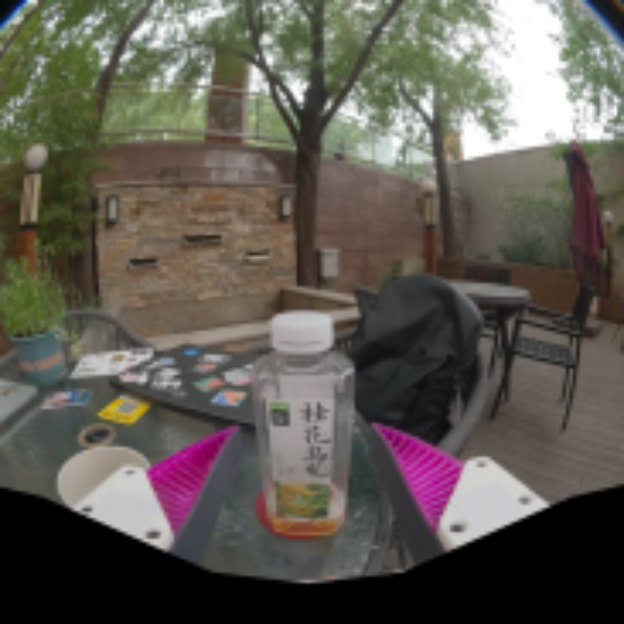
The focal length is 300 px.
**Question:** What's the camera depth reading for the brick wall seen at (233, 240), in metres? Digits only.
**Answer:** 3.34

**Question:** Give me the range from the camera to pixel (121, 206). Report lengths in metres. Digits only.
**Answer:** 2.62

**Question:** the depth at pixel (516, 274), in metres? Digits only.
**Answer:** 2.84

